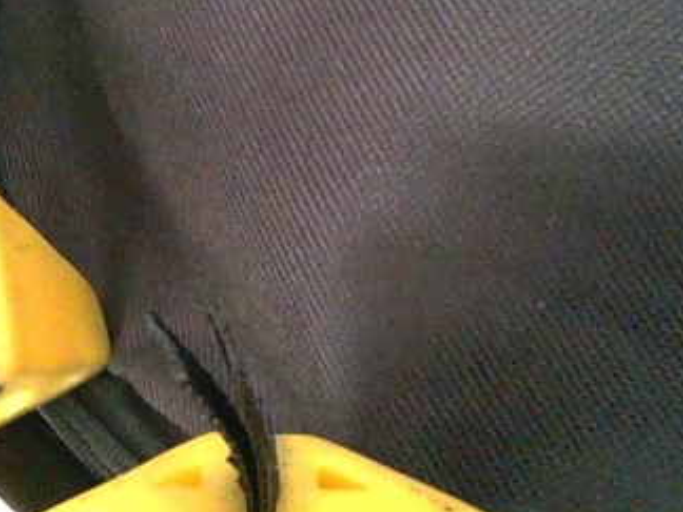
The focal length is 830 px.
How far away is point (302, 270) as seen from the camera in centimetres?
13.1

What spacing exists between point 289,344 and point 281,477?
2.12 inches

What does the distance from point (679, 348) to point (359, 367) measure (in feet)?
0.144

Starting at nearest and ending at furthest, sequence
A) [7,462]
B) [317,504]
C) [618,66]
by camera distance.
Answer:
[317,504], [618,66], [7,462]

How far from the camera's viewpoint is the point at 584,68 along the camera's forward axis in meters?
0.114

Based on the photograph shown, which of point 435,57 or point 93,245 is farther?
point 93,245

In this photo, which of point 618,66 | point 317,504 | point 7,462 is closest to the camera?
point 317,504

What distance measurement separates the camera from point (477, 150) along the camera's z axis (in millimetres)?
120

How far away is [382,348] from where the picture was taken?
0.127 metres

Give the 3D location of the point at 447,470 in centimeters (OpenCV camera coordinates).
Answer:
(1.5, 3.0, 12.2)

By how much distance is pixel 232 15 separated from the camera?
0.133m

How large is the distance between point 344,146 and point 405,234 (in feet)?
0.054

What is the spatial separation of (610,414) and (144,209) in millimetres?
82

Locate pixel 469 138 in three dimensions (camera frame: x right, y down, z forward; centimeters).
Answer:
(1.8, -1.7, 12.0)

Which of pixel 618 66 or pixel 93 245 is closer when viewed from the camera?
pixel 618 66

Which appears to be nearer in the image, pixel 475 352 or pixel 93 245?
pixel 475 352

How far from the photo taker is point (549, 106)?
0.378 feet

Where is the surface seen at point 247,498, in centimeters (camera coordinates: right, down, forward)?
(-0.9, 2.2, 7.6)

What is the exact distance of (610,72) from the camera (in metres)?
0.112

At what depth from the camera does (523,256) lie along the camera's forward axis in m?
0.119

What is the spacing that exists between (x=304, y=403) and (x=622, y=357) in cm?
4.7

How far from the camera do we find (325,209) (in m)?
0.130

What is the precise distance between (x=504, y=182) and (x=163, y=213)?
0.195 feet
